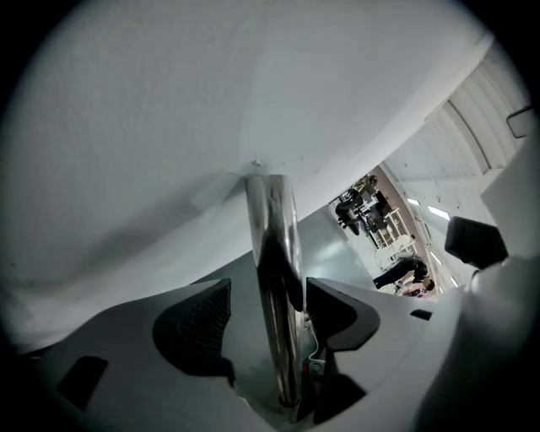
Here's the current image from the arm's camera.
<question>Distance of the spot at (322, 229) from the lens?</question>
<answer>1.32 m</answer>
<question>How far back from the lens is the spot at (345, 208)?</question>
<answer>1.82 m</answer>
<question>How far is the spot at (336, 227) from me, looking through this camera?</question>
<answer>1.61 m</answer>
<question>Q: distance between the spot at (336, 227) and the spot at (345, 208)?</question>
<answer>0.44 m</answer>
